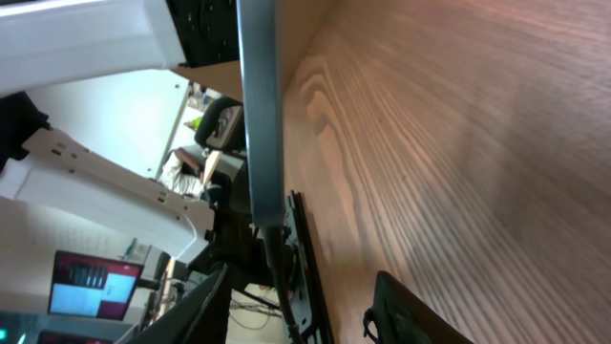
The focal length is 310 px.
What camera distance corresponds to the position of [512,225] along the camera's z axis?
0.737 ft

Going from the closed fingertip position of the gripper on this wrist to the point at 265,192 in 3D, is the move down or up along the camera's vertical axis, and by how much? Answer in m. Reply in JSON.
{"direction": "up", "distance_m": 0.030}

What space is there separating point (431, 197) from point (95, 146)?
2346 mm

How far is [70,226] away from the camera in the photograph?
2379 millimetres

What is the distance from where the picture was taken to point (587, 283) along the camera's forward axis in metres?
0.179

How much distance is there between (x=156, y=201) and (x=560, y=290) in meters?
0.351

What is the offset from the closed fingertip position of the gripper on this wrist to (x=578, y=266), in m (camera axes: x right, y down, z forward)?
(0.166, 0.022, 0.090)

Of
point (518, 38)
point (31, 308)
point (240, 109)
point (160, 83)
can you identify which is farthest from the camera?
point (31, 308)

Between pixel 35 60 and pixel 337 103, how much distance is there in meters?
0.401

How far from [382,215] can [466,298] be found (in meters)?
0.127

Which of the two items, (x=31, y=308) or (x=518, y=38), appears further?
(x=31, y=308)

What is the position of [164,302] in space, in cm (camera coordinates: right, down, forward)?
(-60.6, 57.7, 135.3)

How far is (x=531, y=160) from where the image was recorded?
0.227 metres

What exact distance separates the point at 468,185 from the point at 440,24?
8.29 inches

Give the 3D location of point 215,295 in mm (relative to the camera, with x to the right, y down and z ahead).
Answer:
(-22, 31, 78)

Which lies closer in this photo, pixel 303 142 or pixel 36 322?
pixel 303 142

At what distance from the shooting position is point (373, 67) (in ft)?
1.519

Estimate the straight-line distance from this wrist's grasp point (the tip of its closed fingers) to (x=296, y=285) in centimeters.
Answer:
34.5

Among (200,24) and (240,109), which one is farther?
(240,109)

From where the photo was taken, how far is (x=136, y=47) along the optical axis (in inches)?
8.72

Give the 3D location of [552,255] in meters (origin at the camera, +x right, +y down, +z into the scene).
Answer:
(0.161, 0.054, 0.198)

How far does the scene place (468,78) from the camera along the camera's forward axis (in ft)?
0.990

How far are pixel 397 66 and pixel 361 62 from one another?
0.338 ft

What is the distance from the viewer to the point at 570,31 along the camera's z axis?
23.2 centimetres

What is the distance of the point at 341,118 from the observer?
0.504m

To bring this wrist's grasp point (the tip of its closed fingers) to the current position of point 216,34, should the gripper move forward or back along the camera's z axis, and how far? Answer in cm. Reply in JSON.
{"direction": "forward", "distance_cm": 12.6}

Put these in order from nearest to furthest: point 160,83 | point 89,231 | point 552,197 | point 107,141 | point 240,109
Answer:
point 552,197 → point 240,109 → point 160,83 → point 107,141 → point 89,231
